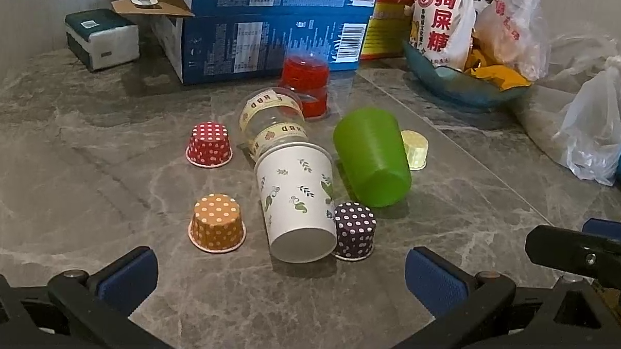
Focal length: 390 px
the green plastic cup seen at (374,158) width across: 6.7 cm
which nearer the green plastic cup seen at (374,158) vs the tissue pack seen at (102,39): the green plastic cup
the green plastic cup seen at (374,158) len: 10.3 cm
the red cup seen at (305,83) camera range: 46.7 cm
